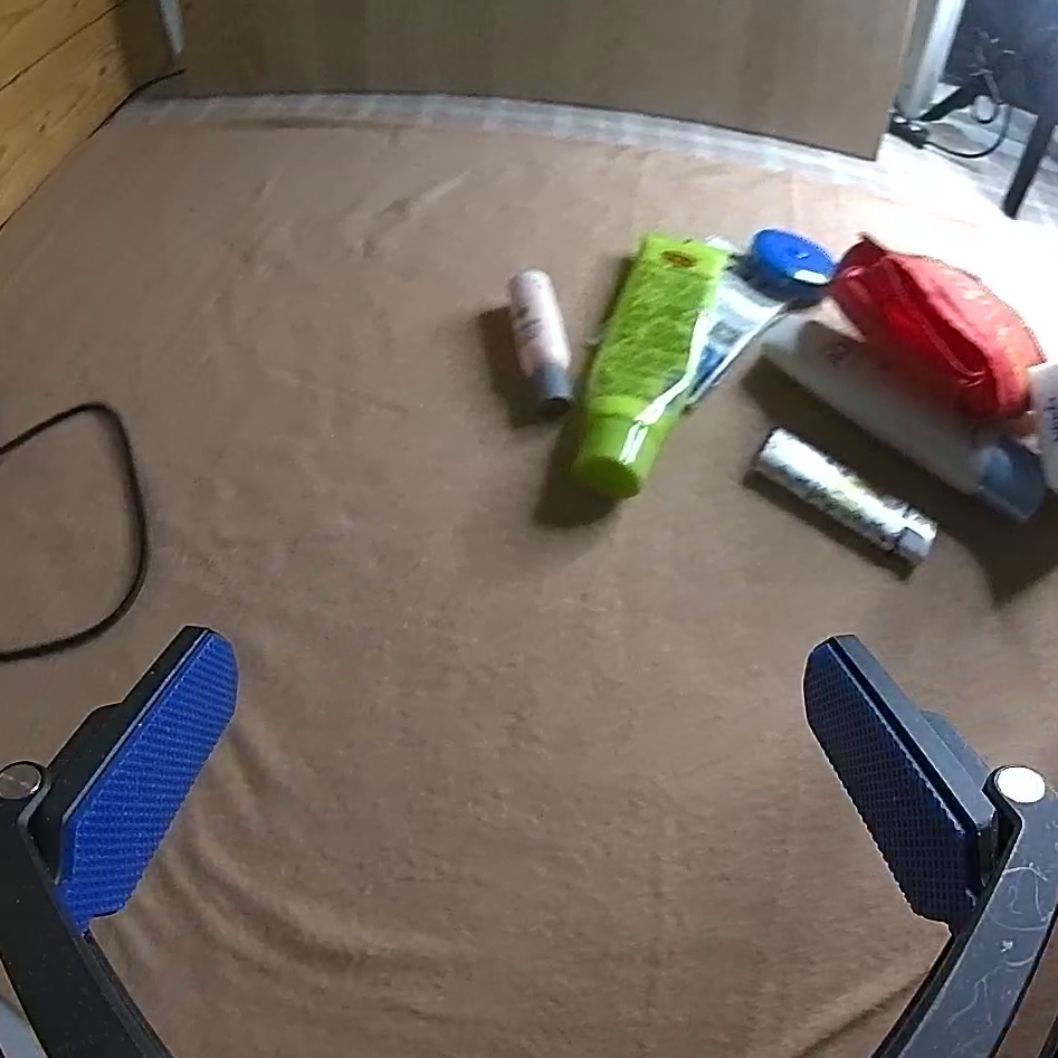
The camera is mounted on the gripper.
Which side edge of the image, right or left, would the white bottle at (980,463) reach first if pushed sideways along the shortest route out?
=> right
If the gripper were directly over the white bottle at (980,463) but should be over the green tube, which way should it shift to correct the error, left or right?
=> left
